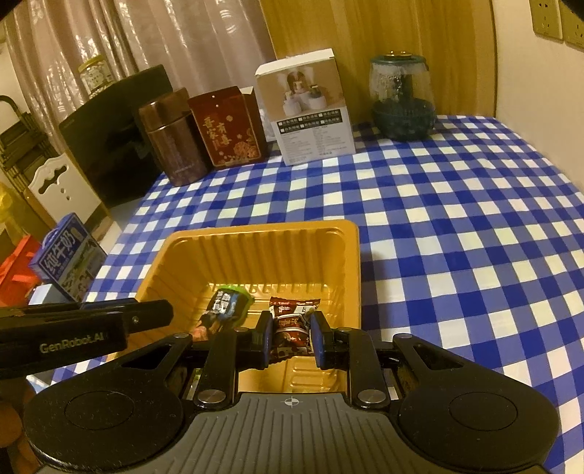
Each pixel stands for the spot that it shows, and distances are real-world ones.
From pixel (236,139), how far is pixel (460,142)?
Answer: Approx. 44 cm.
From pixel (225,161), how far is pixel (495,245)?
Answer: Approx. 50 cm.
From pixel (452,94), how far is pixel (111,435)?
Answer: Approx. 72 cm.
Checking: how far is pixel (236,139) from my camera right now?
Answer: Approx. 49 cm.
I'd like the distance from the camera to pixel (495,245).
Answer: Approx. 25 cm.
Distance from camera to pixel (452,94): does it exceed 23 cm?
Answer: Yes.
